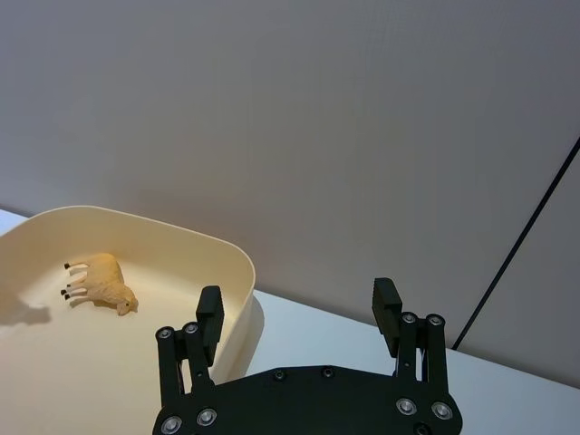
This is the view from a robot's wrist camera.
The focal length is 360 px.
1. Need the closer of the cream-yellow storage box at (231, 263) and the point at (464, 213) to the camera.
the point at (464, 213)
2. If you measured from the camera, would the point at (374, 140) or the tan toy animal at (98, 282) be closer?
the point at (374, 140)
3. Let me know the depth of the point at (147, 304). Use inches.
approximately 14.7 in
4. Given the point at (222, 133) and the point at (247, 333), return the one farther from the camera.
the point at (247, 333)
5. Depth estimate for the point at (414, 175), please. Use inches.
approximately 10.8 in
